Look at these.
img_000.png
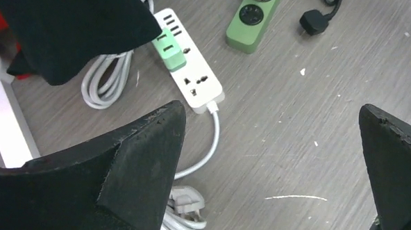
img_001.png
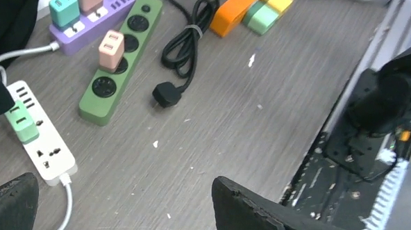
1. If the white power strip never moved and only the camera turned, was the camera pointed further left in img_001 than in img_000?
no
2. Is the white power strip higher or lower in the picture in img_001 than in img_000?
lower
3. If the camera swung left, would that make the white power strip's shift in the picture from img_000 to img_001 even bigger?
no
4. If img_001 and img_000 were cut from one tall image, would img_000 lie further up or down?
down
